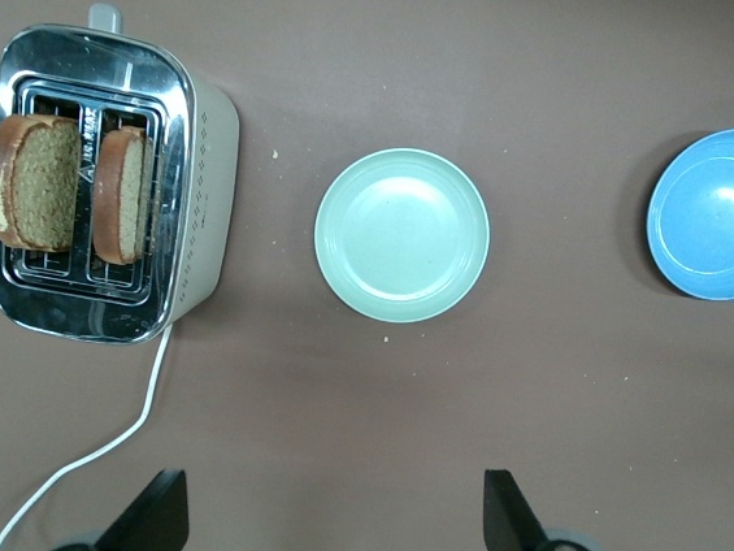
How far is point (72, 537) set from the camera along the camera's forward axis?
2.135ft

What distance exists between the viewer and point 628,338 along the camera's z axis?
0.629 meters

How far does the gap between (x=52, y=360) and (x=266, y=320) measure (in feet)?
0.881

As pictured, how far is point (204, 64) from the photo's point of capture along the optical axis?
560mm

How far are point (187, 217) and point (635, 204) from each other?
0.507m

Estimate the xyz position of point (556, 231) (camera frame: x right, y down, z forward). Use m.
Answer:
(0.228, -0.052, 0.604)

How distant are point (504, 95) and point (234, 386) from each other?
0.473 meters

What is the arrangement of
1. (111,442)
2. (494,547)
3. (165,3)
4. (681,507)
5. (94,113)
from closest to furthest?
(494,547)
(94,113)
(165,3)
(111,442)
(681,507)

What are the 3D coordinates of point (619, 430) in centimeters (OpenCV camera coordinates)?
(33.1, 20.4, 65.0)

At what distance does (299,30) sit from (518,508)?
1.822 ft

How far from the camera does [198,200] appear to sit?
1.448 ft

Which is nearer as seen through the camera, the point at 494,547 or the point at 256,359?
the point at 494,547

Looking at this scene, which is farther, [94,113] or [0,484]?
[0,484]

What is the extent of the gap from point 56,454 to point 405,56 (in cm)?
64.7

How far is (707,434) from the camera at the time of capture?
2.148 ft

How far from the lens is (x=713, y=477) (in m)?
0.666

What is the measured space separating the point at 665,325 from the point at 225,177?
55.8cm

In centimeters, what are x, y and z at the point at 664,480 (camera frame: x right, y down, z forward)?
(40.2, 27.7, 66.4)

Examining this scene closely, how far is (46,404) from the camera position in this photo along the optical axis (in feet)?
2.032

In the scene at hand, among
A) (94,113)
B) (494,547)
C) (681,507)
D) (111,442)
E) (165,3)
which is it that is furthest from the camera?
(681,507)

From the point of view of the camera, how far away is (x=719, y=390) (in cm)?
64.5

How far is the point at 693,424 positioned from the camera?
25.65 inches
